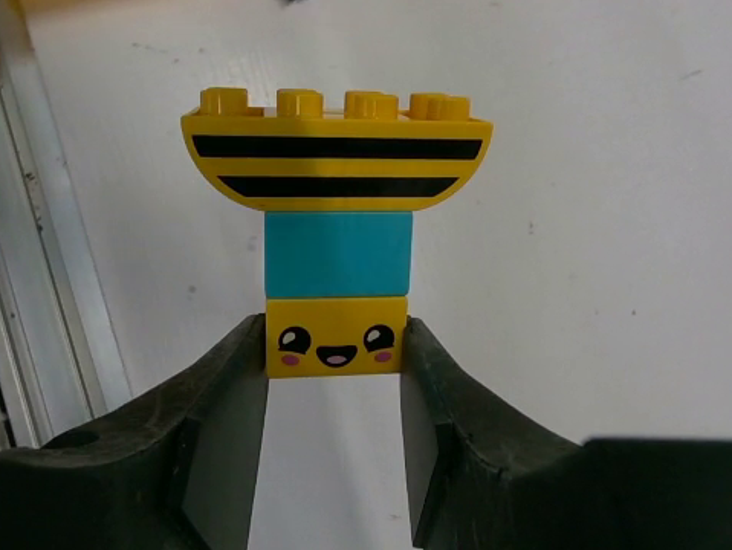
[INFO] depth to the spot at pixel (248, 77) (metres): 0.342
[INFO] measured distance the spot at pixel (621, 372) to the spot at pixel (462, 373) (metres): 0.275
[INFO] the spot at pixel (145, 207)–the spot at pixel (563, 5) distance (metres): 0.284
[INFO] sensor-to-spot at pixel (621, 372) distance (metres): 0.345
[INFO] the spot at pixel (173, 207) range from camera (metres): 0.327
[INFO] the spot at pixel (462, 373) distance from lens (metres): 0.106
